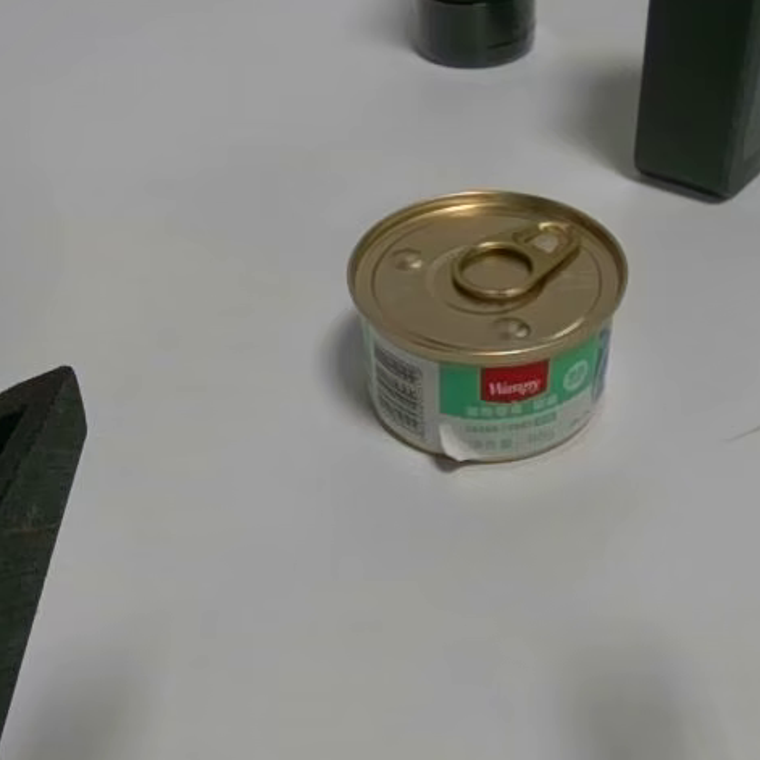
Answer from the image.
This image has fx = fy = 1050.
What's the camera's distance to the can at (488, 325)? It's about 0.263 meters away.
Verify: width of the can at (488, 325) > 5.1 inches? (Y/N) N
